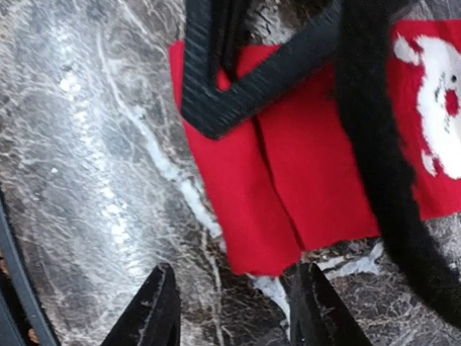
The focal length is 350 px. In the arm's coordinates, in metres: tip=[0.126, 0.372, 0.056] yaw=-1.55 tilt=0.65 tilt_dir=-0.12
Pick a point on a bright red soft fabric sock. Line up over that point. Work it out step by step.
Bright red soft fabric sock: at (284, 185)
Going straight down, the gripper lands at: (225, 250)
Offset right in the image ~ 0.021 m
Offset up in the image ~ 0.023 m
Image right, in the arm's axes = (cos(yaw), sin(yaw)) = (cos(-1.55), sin(-1.55)) = (0.021, -1.000)
Image up, in the arm's axes = (-sin(yaw), cos(yaw)) = (1.000, 0.021)
Move = offset right * image right + offset up * image up = 0.021 * (0.021, -1.000) + 0.023 * (1.000, 0.021) = (0.023, -0.021) m
Goal = tip + move = (0.126, 0.372) + (0.023, -0.021) = (0.149, 0.351) m
Distance to move = sqrt(0.023**2 + (-0.021)**2) = 0.031 m
Already lined up (within 0.02 m)? 0.031 >= 0.02, so no
